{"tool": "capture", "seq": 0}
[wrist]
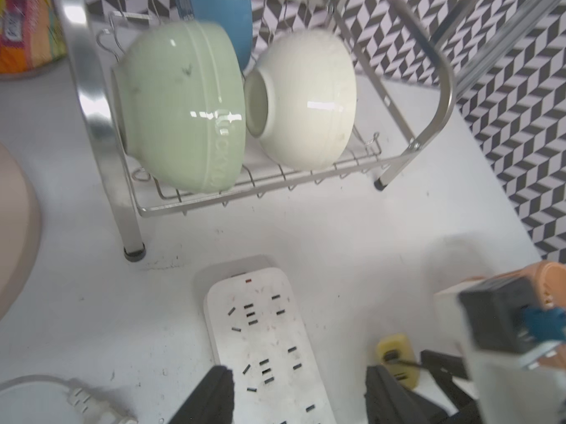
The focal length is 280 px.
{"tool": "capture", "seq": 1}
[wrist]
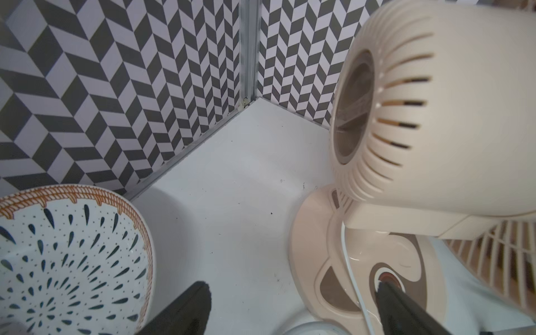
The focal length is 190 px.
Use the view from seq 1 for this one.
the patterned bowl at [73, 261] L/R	Left
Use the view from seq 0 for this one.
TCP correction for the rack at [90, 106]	Left: 9 cm / up: 7 cm
